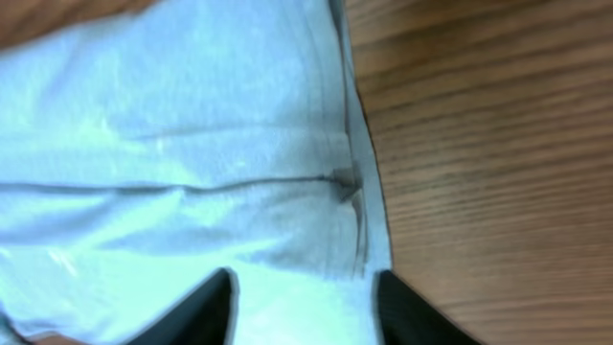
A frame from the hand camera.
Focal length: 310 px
Projected onto the approach axis, the distance from the fingertips to the pale blue cloth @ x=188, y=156 comes to 9 cm.
For the TCP to aim directly at the pale blue cloth, the required in-plane correction is 6 cm to the left and 1 cm up.
